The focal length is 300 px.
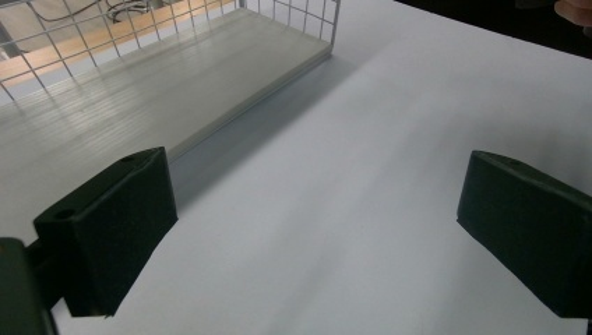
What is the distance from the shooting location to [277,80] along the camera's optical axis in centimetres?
31.5

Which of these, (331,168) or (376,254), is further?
(331,168)

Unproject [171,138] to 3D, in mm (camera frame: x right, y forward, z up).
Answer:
(-104, 250, 24)

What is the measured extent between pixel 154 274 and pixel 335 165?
0.16 meters

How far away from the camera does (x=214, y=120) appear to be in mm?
268

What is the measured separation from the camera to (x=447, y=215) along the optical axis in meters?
0.23

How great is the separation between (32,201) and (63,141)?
58 millimetres

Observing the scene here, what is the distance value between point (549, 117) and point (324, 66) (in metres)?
0.25

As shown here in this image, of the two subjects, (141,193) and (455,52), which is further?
(455,52)

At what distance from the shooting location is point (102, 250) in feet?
0.20

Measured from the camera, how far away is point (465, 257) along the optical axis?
0.694ft

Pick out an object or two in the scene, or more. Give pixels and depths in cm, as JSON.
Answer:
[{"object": "board", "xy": [161, 90], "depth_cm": 29.2}]

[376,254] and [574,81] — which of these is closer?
[376,254]

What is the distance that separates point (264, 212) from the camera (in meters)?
0.23

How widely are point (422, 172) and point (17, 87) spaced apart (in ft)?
1.33

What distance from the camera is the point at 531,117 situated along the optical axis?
12.63 inches

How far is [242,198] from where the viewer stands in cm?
23.4

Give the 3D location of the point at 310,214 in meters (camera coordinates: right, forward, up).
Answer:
(0.011, 0.228, -0.035)
